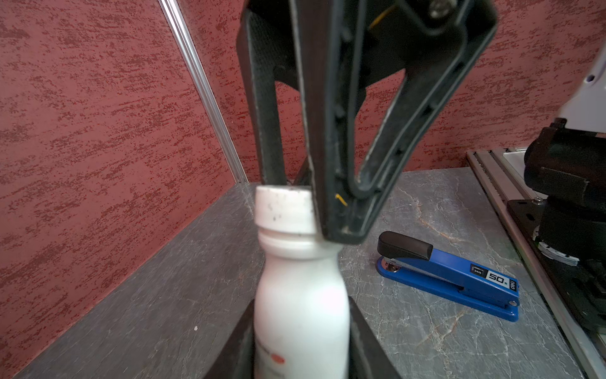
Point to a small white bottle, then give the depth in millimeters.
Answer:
(301, 295), 64 millimeters

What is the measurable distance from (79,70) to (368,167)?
2.140 feet

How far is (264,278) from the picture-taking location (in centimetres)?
7.0

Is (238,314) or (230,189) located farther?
(230,189)

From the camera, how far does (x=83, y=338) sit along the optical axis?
0.369 m

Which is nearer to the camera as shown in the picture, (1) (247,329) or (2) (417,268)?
(1) (247,329)

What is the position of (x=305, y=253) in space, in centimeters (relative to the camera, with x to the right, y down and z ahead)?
(0.2, 1.8, 6.3)

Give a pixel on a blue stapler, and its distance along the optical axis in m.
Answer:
(449, 278), 0.252 m

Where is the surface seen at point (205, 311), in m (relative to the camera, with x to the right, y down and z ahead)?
(-0.154, 0.187, 0.347)

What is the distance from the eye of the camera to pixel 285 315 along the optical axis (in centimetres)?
6.4

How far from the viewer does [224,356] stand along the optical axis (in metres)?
0.065

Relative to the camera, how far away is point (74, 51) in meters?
0.439

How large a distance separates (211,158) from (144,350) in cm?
53.9

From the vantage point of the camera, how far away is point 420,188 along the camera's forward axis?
46.5 cm

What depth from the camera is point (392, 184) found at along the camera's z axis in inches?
2.60

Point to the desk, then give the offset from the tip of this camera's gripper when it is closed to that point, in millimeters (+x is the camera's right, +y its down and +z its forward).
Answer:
[147,312], offset (-272, 156, 285)

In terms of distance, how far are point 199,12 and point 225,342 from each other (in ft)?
2.514

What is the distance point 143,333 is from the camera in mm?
345

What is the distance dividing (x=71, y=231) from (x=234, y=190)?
402 mm

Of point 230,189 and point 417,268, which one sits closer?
point 417,268
